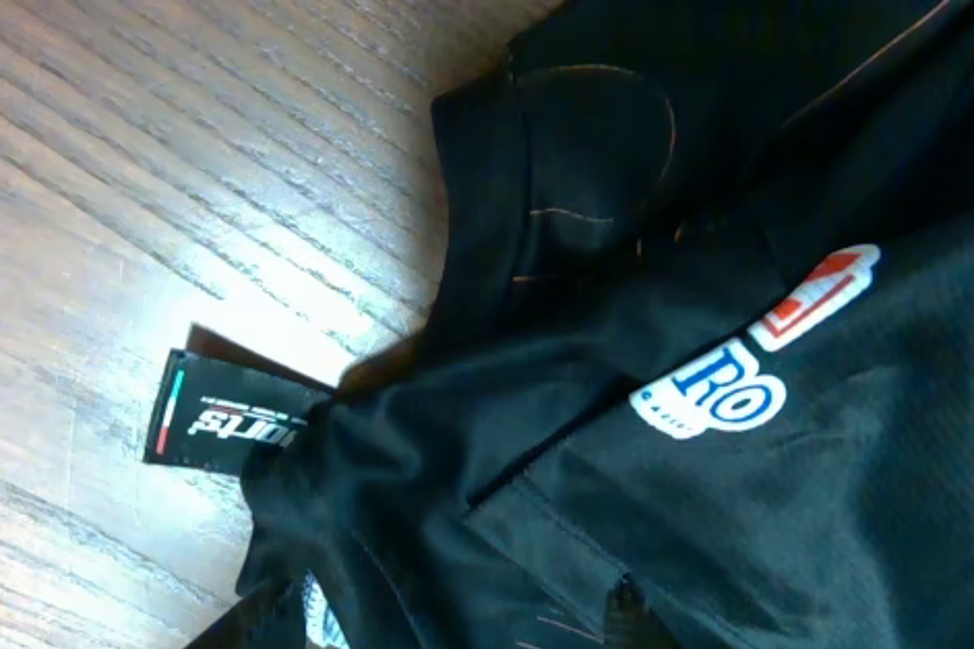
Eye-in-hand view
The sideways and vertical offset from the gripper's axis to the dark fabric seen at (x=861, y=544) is 9.2 cm right and 2.8 cm down.
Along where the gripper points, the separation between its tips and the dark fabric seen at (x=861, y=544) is 4.7 cm.
